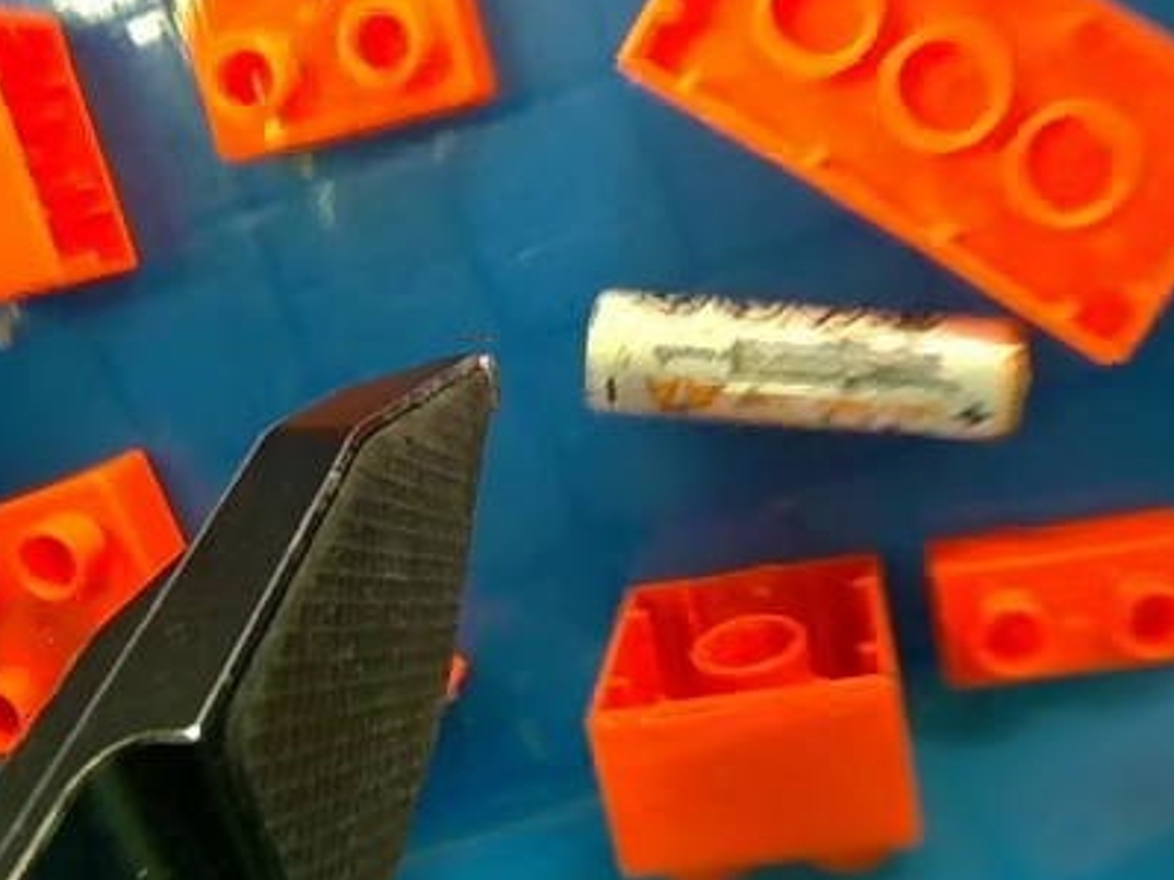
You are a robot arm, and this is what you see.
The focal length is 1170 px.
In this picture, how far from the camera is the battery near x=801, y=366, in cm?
12.6 centimeters
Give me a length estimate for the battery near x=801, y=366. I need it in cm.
4.8 centimeters
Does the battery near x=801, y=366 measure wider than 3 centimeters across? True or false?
false
